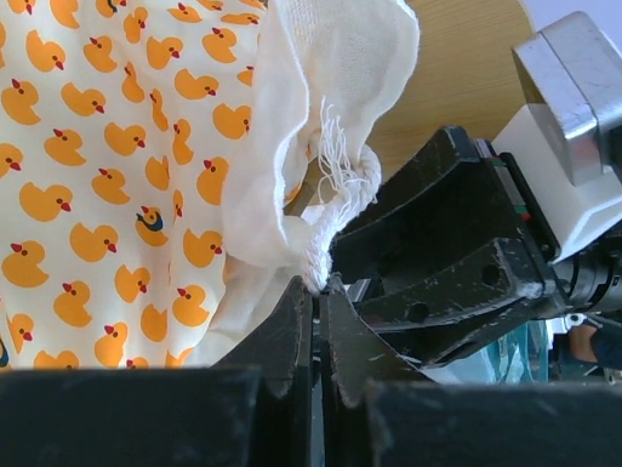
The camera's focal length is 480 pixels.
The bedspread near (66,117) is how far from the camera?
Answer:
Roughly 18.7 cm
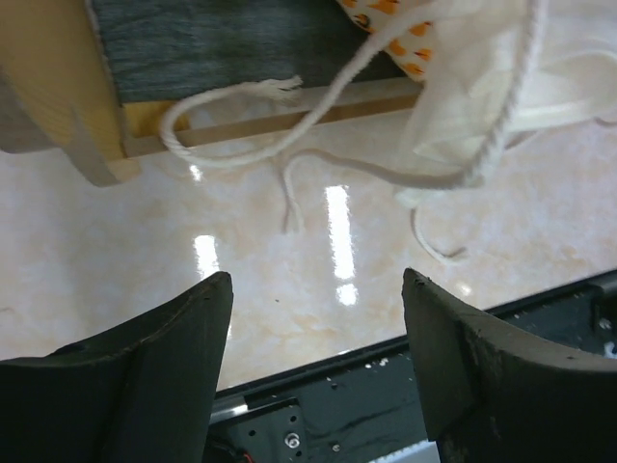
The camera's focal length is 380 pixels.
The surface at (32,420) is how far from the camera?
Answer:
Roughly 5.1 cm
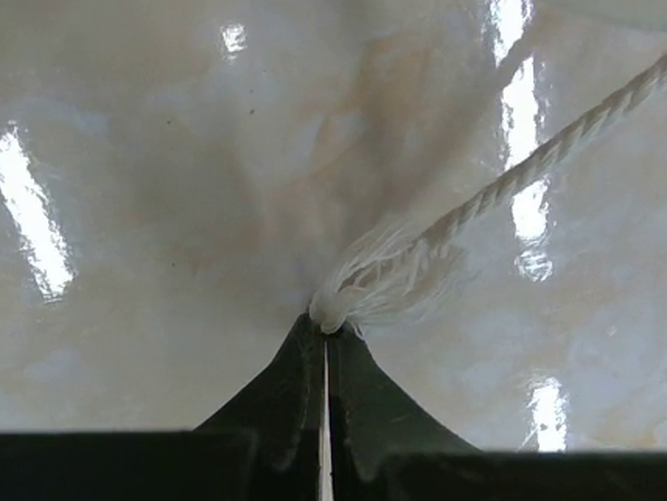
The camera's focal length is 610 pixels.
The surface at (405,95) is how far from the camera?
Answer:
Roughly 13.2 cm
